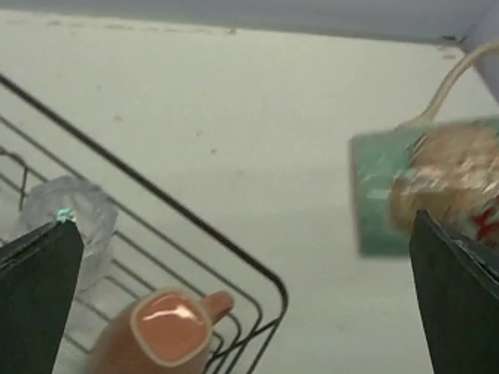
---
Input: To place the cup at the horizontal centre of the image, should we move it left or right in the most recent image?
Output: right
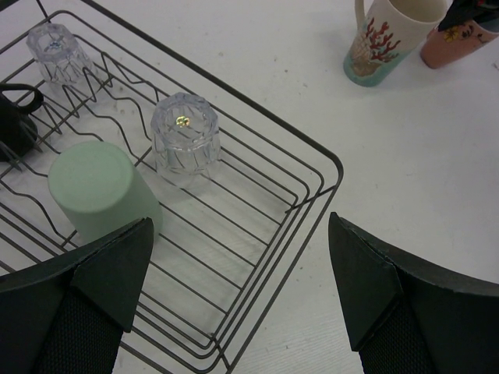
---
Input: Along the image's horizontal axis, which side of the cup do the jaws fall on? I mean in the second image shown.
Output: right
